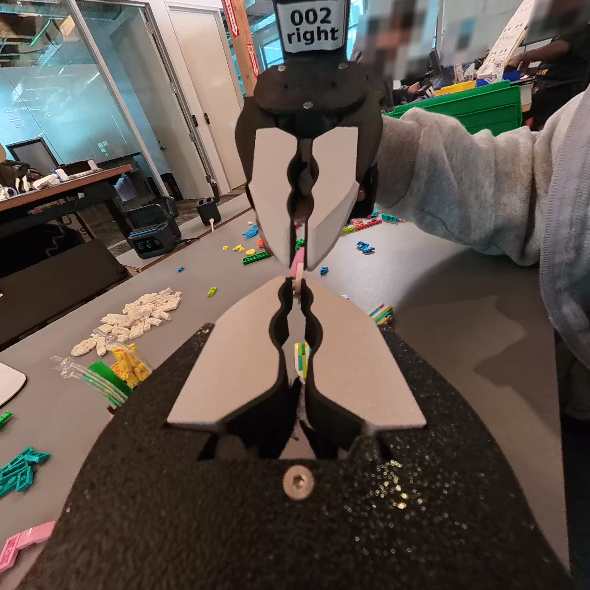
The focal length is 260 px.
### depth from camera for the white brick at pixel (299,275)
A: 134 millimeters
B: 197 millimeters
A: 134 millimeters

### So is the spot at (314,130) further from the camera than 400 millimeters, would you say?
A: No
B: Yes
A: No

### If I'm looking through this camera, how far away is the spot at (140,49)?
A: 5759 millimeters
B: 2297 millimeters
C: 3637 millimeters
C: 3637 millimeters

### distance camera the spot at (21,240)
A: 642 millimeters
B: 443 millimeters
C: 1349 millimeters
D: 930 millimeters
C: 1349 millimeters

